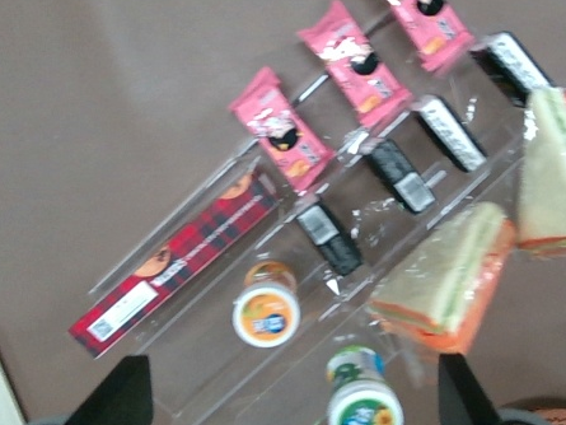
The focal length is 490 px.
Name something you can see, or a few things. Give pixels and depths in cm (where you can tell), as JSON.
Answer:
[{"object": "sandwich", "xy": [445, 272], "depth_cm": 36.4}, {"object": "clear snack rack", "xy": [207, 363]}]

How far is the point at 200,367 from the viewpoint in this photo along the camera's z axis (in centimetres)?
60.7

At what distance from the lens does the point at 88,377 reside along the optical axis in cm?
63.1

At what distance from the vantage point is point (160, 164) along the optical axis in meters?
0.580

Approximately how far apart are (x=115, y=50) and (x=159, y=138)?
0.108 m

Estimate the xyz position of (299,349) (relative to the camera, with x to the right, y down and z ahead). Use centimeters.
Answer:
(1.6, 12.7, 46.1)

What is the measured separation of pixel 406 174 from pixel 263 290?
0.160m

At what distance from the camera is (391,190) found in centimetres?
43.3

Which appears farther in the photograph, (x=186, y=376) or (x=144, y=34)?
(x=186, y=376)

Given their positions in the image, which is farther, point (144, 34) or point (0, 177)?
point (0, 177)

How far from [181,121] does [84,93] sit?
0.367 feet

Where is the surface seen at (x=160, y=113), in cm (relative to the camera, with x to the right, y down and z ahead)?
(-13.8, -11.3, 56.9)

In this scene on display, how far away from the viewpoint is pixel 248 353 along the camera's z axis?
0.560 m

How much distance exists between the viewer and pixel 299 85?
1.821ft

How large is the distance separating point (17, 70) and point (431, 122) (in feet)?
1.508

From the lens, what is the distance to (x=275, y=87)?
497 millimetres

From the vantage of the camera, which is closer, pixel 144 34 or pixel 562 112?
pixel 562 112

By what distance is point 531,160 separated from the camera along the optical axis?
1.283ft
